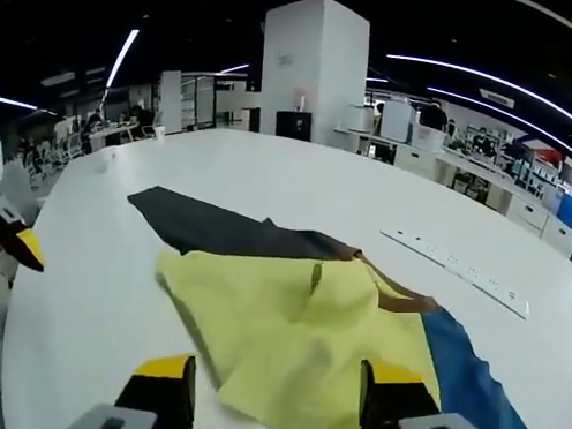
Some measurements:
crumpled yellow garment visible ... Yes.
white power strip in frame ... Yes.
